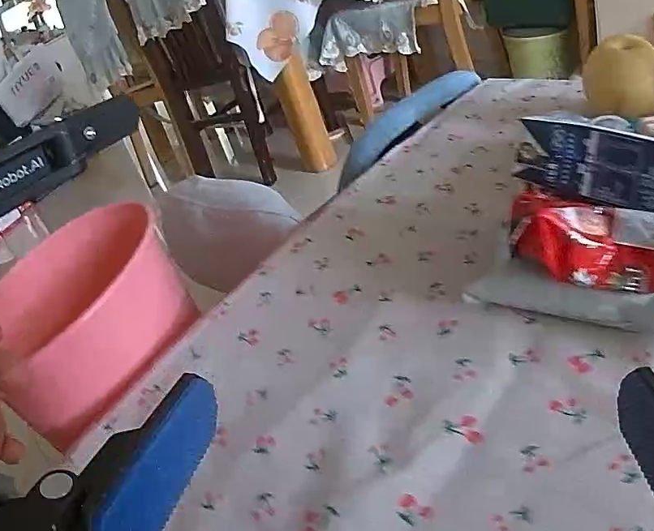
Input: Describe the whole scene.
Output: A gripper reaches over a table covered in a pale cloth with a small cherry pattern, where a red packet, a dark blue package and a round yellowish fruit sit on the right. A pink bucket-like container is on the left. Behind are chairs and another table with a cloth over it.
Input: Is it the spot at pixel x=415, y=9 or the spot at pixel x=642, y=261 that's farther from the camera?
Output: the spot at pixel x=415, y=9
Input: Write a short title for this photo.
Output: Gripper Over a Cherry-Print Tablecloth
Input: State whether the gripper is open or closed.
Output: The gripper is open, with its two jaws spread wide apart.
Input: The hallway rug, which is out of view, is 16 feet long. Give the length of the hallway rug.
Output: 16 feet
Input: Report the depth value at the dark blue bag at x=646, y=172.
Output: around 7.8 inches
